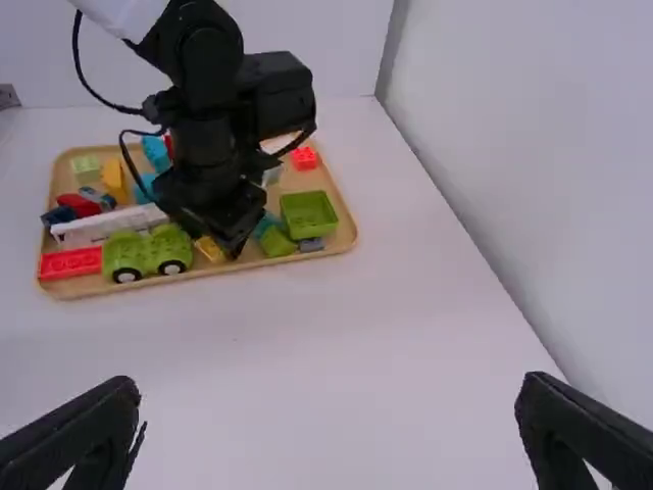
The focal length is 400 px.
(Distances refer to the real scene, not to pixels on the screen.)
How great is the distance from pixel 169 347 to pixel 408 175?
446 mm

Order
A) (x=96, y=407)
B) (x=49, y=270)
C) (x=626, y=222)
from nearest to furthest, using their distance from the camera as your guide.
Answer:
(x=96, y=407) → (x=626, y=222) → (x=49, y=270)

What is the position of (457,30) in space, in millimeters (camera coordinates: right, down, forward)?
(193, -327, 590)

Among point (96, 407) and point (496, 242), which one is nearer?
point (96, 407)

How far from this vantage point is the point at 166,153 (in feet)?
1.853

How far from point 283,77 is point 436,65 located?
40.8 centimetres

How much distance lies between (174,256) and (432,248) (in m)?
0.333

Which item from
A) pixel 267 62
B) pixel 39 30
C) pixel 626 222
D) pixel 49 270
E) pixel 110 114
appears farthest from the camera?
pixel 110 114

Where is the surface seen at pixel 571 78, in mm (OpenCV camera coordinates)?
(261, -184, 423)

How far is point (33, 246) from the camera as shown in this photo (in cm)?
46.9

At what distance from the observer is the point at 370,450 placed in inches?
14.56

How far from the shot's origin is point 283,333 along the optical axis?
0.438 meters

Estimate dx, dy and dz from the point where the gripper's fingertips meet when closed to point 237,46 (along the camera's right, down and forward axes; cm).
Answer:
(-6.5, -17.9, 18.6)

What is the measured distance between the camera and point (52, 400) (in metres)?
0.363

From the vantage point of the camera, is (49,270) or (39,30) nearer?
(49,270)

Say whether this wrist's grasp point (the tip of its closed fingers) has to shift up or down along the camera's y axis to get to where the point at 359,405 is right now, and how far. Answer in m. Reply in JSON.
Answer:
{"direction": "down", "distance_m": 0.120}

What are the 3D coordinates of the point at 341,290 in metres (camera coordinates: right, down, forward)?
(0.016, 0.049, 0.486)

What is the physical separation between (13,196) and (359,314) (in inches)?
18.58

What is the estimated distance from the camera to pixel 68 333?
1.332ft

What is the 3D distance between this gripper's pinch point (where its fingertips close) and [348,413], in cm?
32.0

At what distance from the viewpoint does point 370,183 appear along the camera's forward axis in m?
0.632

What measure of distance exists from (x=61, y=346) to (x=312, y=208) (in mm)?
313

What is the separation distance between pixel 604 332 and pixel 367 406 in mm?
266

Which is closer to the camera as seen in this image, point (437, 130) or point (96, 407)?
point (96, 407)

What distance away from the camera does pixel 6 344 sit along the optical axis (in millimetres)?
391

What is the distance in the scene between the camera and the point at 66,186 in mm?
537

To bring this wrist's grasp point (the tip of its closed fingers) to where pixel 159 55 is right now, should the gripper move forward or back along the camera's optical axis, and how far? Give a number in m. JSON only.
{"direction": "forward", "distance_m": 0.168}
